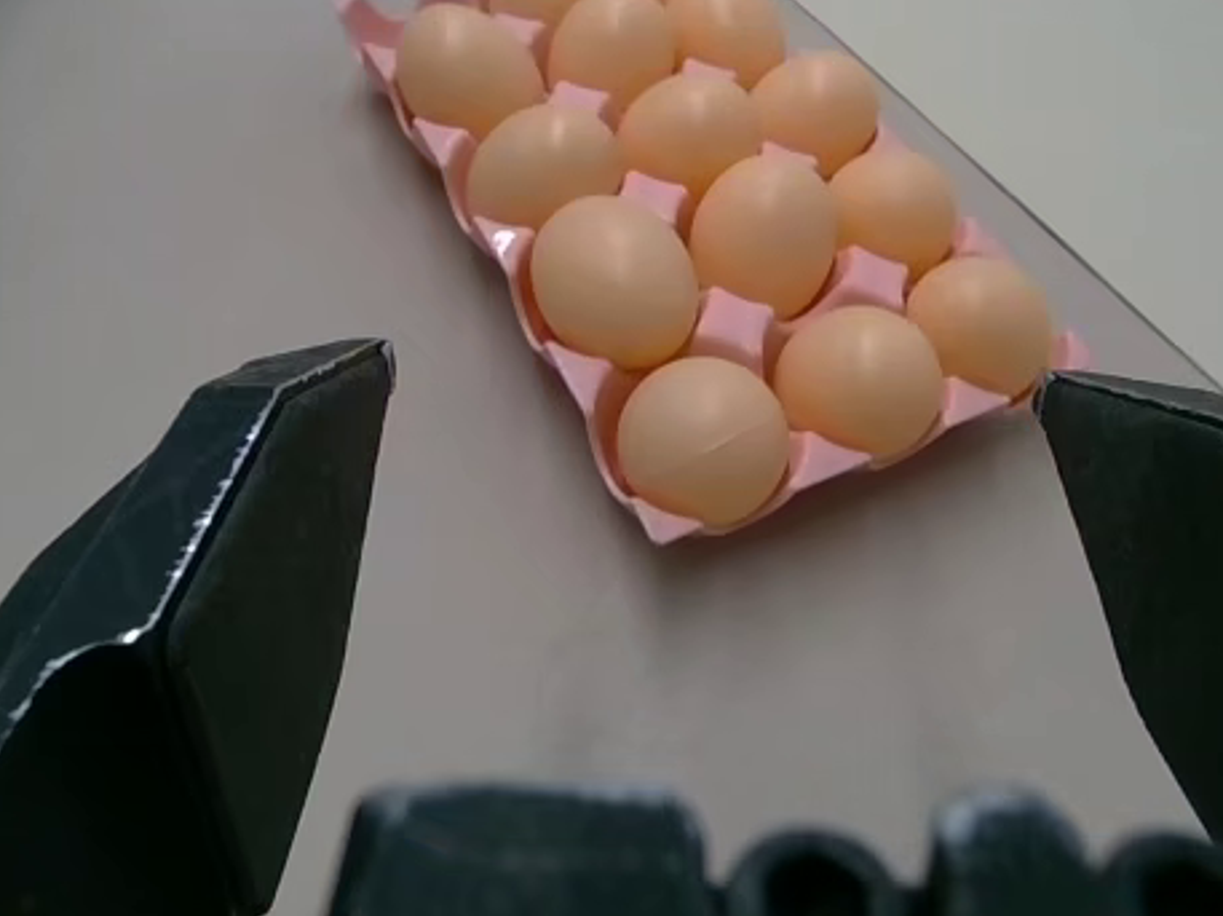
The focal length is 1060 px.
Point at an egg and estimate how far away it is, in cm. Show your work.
Location: (705, 443)
Opposite edges: (622, 410), (784, 464)
Span in the image = √((784 − 622)² + (464 − 410)²) = 171 px
Actual span ≈ 3.9 cm
Depth = focal length × actual span / span in the image = 1060 × 3.9 / 171 = 24.2 cm
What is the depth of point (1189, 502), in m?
0.077
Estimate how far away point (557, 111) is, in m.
0.294
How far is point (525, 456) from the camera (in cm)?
27.2
